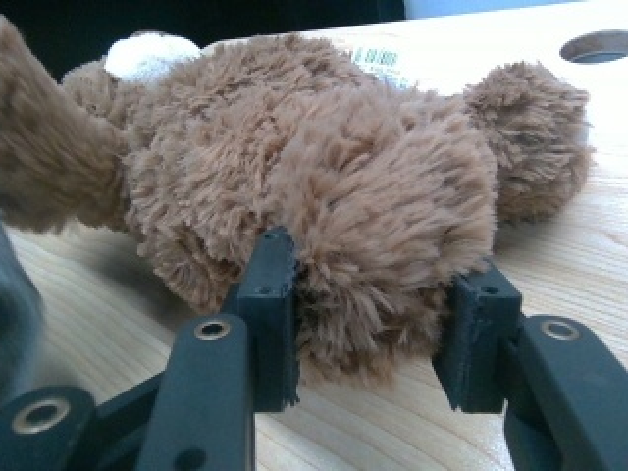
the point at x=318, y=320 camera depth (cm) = 8.9
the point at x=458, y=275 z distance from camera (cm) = 8.4
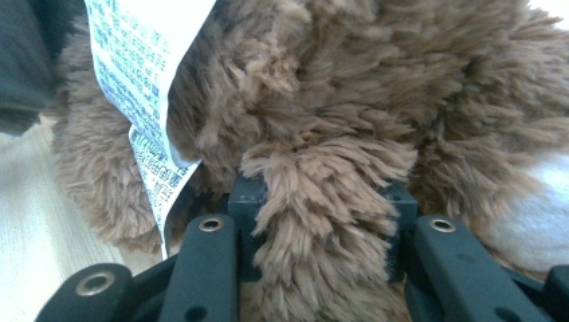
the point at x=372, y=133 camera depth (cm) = 8.8
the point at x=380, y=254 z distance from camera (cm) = 7.4
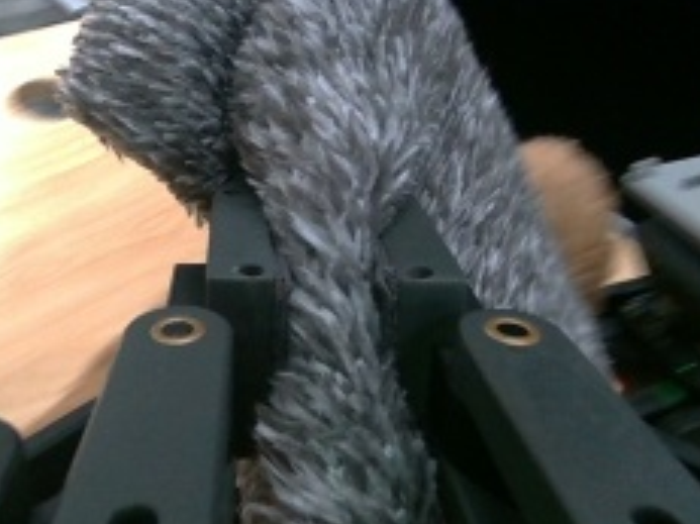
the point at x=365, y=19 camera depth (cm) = 10.9
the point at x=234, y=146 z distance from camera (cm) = 10.7
